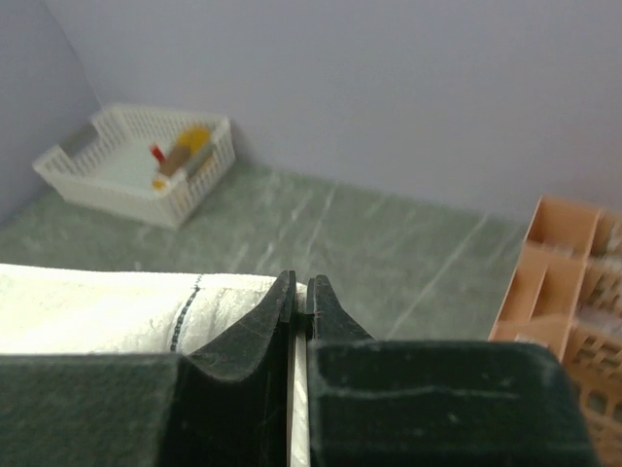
Of pixel (87, 154) and pixel (551, 286), nearest the camera position is pixel (551, 286).
Relative to the camera, pixel (244, 322) sits at a depth of 3.8 inches.
Measured from the camera, pixel (147, 175) is 31.6 inches away.
From the camera, pixel (331, 189) is more distant than pixel (532, 191) by 6.0 inches.
As far as I can tell, pixel (196, 183) is 27.4 inches from the camera.
